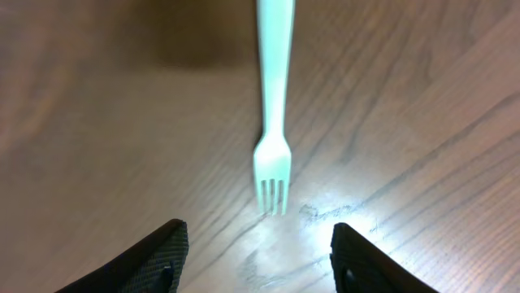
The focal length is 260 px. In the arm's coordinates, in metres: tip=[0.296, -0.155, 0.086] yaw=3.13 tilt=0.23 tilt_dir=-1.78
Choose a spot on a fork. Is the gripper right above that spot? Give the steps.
Fork: at (271, 157)
Where the gripper would land: (252, 166)
Gap right in the picture ≈ 0.014 m
Gap up in the picture ≈ 0.006 m
Picture right, in the arm's axes = (cos(yaw), sin(yaw)) = (cos(3.13), sin(3.13)) = (-1.000, 0.012)
Picture up, in the arm's axes = (-sin(yaw), cos(yaw)) = (-0.012, -1.000)
Move = gap right × picture right + gap up × picture up = 0.014 × (-1.000, 0.012) + 0.006 × (-0.012, -1.000) = (-0.014, -0.006) m
New position = tip + move = (0.296, -0.155) + (-0.014, -0.006) = (0.282, -0.161) m
Length of the move = √((-0.014)² + (-0.006)²) = 0.015 m
Lined up (within 0.02 m)? 0.015 < 0.02, so yes
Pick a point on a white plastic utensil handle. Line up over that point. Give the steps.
White plastic utensil handle: at (280, 37)
Where the gripper would land: (252, 166)
Gap right in the picture ≈ 0.019 m
Gap up in the picture ≈ 0.087 m
Picture right, in the arm's axes = (cos(yaw), sin(yaw)) = (cos(3.13), sin(3.13)) = (-1.000, 0.012)
Picture up, in the arm's axes = (-sin(yaw), cos(yaw)) = (-0.012, -1.000)
Move = gap right × picture right + gap up × picture up = 0.019 × (-1.000, 0.012) + 0.087 × (-0.012, -1.000) = (-0.020, -0.087) m
New position = tip + move = (0.296, -0.155) + (-0.020, -0.087) = (0.276, -0.242) m
Length of the move = √((-0.020)² + (-0.087)²) = 0.089 m
Lined up already (within 0.02 m)? 0.089 ≥ 0.02, so no
